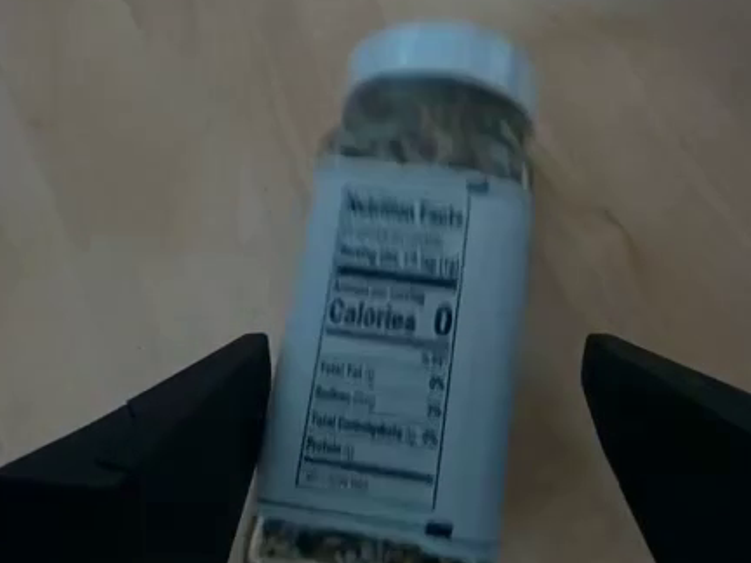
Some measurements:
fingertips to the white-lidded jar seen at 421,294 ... 2 cm
